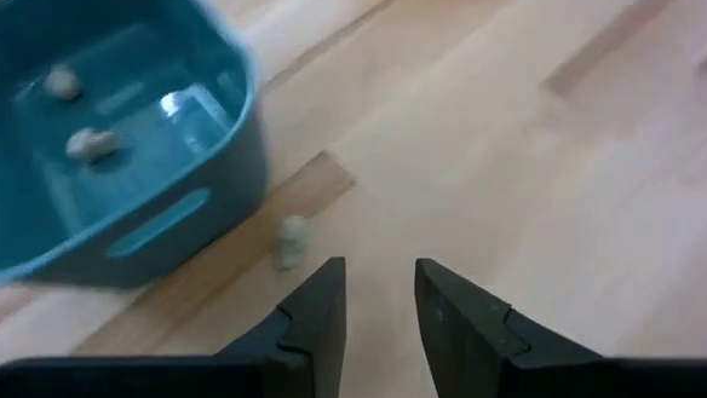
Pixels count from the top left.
Is the pale trinket at (289, 235) less than 7 cm away from where the picture was taken?
nope
Estimate the distance from the camera to the surface at (490, 79). Answer in centimetres.
The depth is 18.7 cm.
Which is farther away in this picture, the surface at (471, 376) or the surface at (647, 322)?
The surface at (647, 322) lies farther out.
The surface at (394, 313) — depth? Answer in centimetres.
Its depth is about 14.5 cm.
Let me know whether the surface at (126, 293) is farther from the camera than 30 cm.
nope
Where along the depth axis is the surface at (358, 264), counting from the camera? Answer in centimetres.
Close to 15.3 cm.
Find out if the surface at (420, 111) is farther than 30 cm from the camera
nope
Say how far the pale trinket at (289, 235) is from the surface at (358, 264). Answer in centimetres.
About 3.0 cm.
